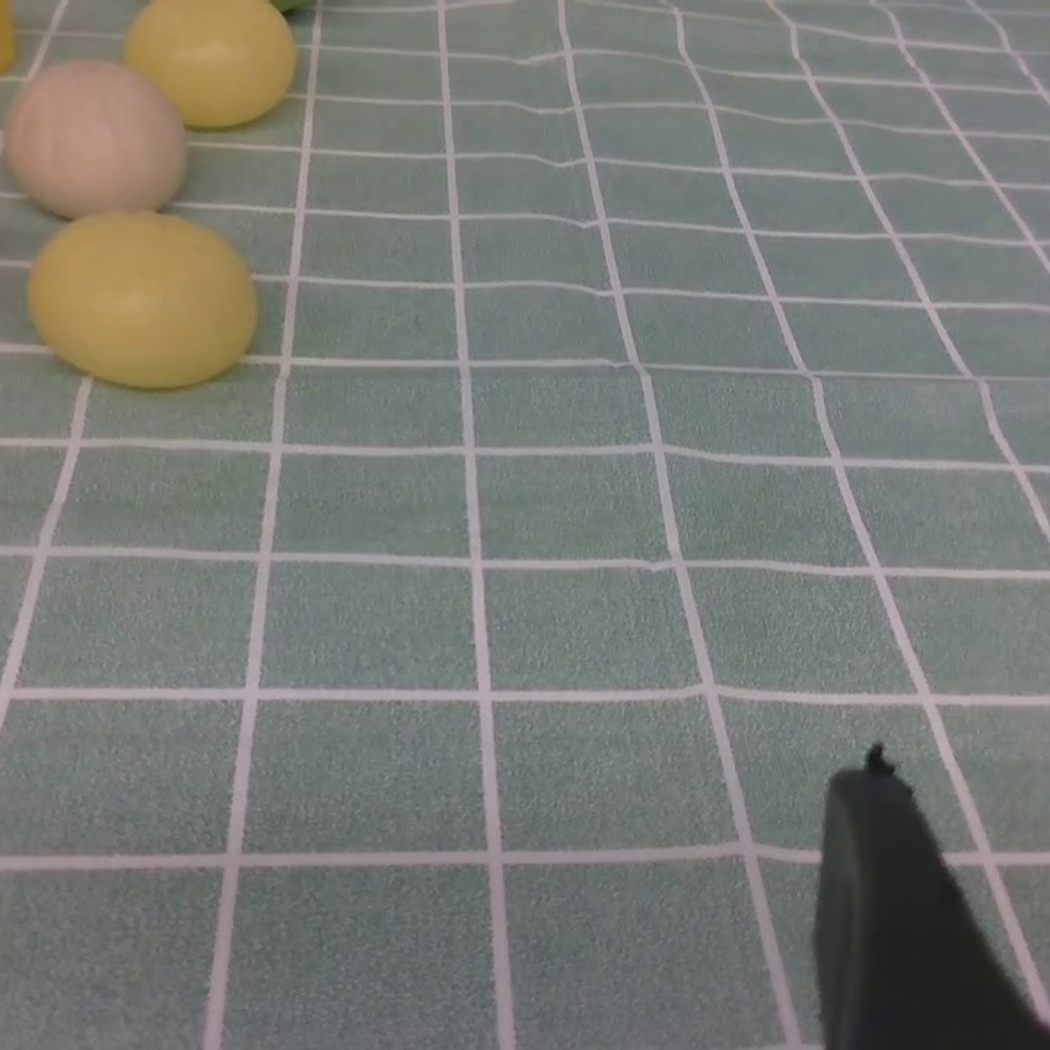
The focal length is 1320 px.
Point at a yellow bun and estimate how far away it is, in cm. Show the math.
Position in the image: (143, 289)
Opposite edges: (28, 300), (257, 300)
Span in pixels = 257 − 28 = 229 px
Real span ≈ 5.6 cm
Depth = focal length × real span / span in pixels = 1320 × 5.6 / 229 = 32.3 cm
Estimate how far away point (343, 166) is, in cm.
43.5
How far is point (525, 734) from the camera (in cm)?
26.9
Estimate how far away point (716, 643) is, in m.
0.292
